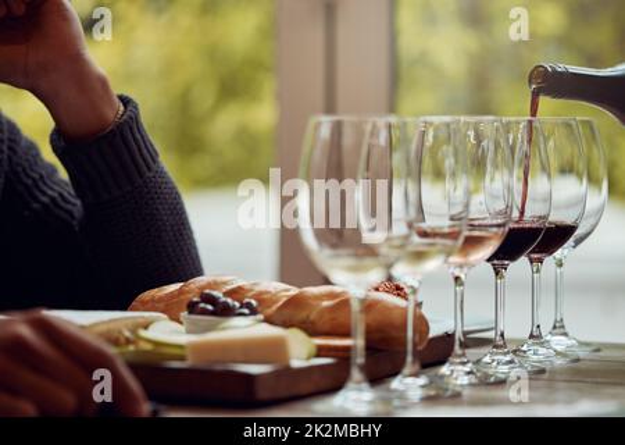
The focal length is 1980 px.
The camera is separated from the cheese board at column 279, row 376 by 5 ft.
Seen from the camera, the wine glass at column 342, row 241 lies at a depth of 5 ft.
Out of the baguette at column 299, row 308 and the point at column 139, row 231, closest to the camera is the baguette at column 299, row 308.
